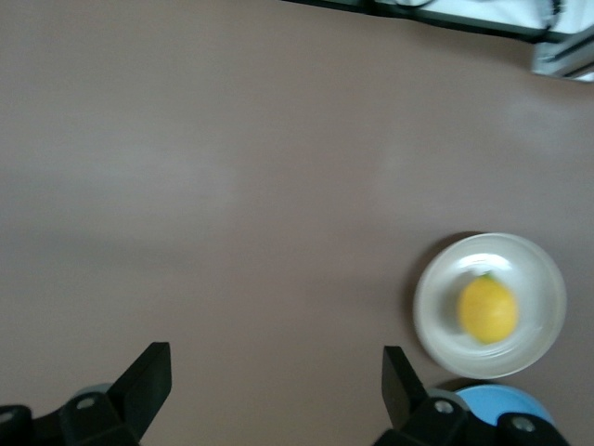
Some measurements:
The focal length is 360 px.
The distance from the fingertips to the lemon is thirty-six centimetres.
